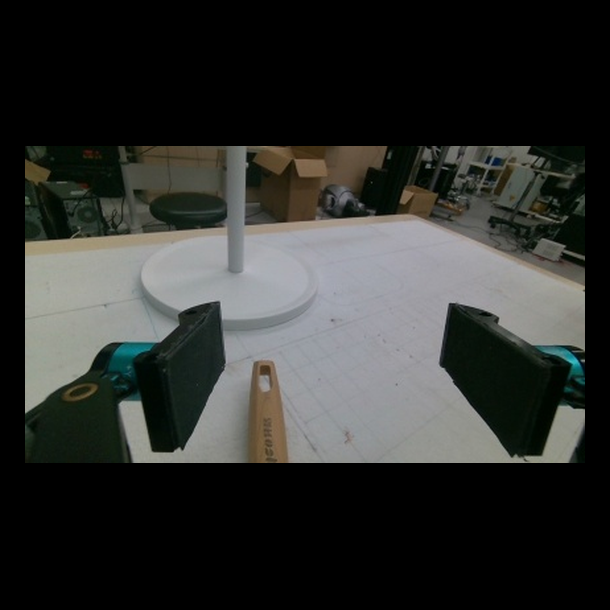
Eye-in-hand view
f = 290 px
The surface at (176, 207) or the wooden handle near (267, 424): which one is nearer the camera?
wooden handle near (267, 424)
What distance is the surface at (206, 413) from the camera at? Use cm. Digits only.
20.4
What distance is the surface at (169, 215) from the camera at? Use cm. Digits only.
111.6
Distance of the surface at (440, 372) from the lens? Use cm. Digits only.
27.5
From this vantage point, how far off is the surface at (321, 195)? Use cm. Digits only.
263.0
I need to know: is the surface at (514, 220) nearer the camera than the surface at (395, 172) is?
no
